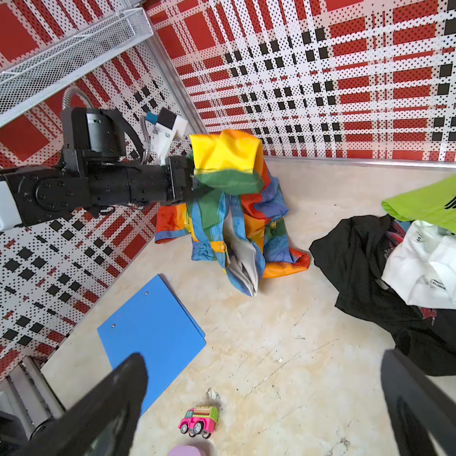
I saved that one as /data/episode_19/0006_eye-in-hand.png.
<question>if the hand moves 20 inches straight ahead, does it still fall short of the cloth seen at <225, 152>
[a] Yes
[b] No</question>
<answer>[b] No</answer>
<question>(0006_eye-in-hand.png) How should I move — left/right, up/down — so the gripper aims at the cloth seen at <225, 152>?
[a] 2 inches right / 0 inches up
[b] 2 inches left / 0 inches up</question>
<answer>[b] 2 inches left / 0 inches up</answer>
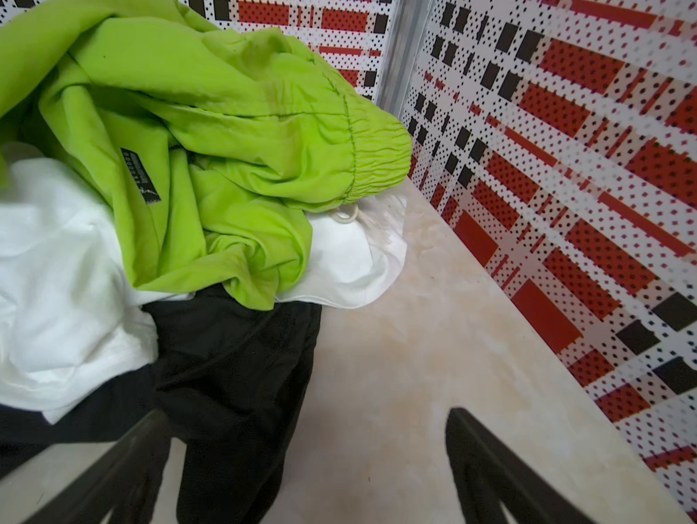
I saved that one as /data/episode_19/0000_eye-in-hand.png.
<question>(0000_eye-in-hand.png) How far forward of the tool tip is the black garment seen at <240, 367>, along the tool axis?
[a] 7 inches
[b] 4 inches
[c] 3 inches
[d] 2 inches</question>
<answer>[c] 3 inches</answer>
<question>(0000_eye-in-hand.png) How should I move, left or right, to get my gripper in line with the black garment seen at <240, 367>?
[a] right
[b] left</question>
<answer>[b] left</answer>
